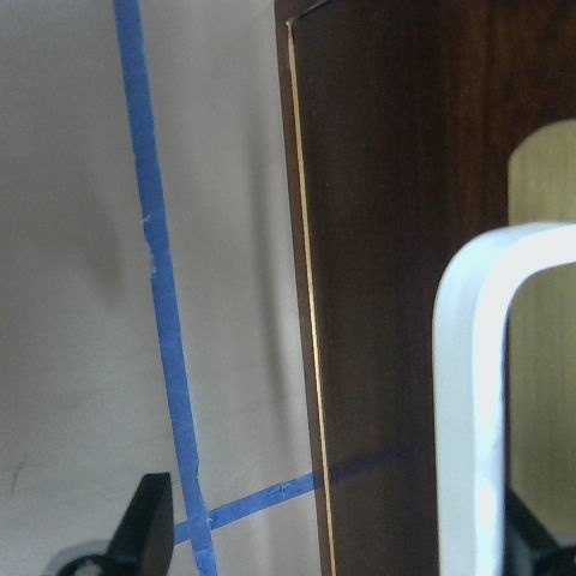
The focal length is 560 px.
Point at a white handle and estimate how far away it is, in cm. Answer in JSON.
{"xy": [472, 397], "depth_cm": 11.7}
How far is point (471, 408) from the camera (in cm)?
11.8
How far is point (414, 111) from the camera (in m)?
0.17
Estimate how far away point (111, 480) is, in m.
0.24
